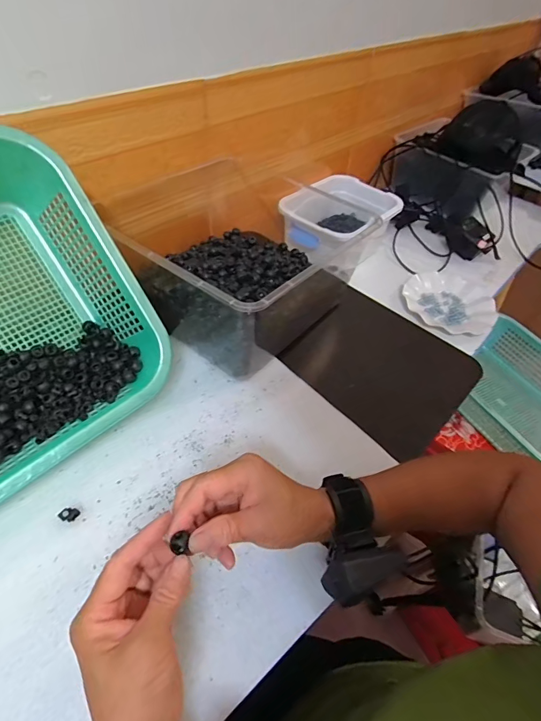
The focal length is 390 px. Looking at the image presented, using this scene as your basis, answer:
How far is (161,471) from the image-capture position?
1.396 ft

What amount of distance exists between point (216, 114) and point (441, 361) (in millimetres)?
505

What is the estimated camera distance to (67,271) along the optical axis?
1.581ft

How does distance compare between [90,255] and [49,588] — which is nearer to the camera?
[49,588]

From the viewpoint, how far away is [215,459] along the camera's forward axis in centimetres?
43.9

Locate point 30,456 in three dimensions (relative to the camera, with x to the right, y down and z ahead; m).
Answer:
(-0.234, 0.093, 0.385)

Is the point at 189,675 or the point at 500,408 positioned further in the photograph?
the point at 500,408

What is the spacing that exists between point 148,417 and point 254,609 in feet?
0.767

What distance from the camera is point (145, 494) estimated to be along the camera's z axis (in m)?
0.409

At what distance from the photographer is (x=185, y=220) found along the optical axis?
68.1cm

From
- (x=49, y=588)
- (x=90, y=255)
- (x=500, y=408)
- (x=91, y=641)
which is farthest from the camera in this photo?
(x=500, y=408)

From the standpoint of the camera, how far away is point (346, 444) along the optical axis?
456 mm

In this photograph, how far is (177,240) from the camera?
2.237 feet

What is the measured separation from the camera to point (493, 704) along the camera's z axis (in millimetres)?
253

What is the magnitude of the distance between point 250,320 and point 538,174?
1.536 m

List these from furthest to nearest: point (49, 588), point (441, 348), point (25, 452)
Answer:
point (441, 348) > point (25, 452) > point (49, 588)

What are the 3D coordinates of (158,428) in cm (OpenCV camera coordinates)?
(-13.1, 7.9, 46.0)

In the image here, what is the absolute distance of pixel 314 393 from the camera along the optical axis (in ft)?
1.650

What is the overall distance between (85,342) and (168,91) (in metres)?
0.365

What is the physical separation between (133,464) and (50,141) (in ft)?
1.238

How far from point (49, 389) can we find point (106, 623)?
0.888ft

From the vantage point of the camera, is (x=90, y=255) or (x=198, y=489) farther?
(x=90, y=255)

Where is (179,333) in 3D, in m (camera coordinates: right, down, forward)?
(-0.126, -0.037, 0.542)
